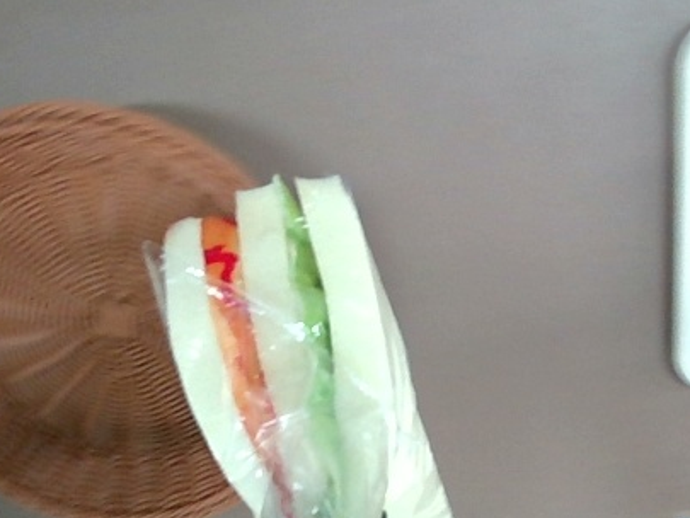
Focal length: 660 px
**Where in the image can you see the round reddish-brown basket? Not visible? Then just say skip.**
[21, 310]

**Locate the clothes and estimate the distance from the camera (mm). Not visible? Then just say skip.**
skip

